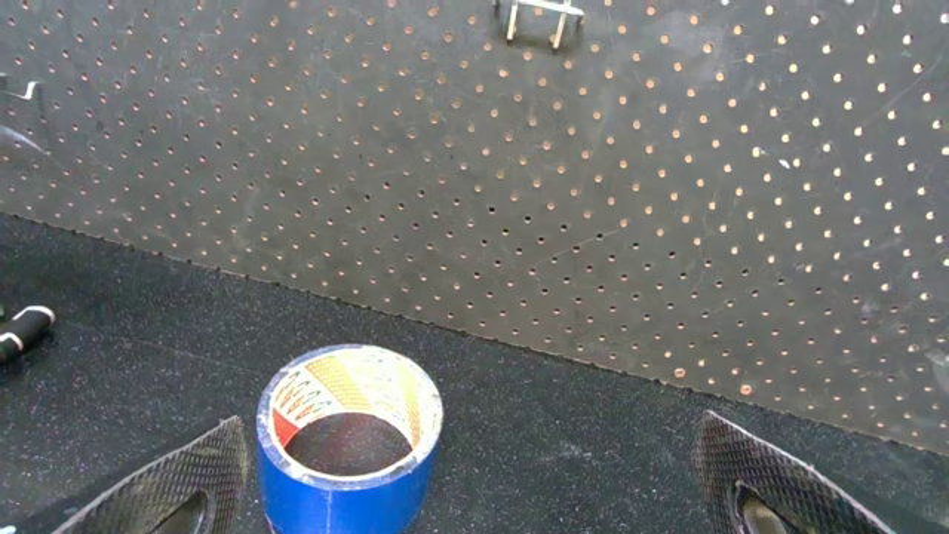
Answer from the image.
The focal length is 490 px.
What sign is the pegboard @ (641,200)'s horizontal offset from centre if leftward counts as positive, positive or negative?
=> negative
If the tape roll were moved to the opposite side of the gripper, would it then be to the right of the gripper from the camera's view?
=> yes
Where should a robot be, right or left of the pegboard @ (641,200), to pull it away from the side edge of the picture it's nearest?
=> left
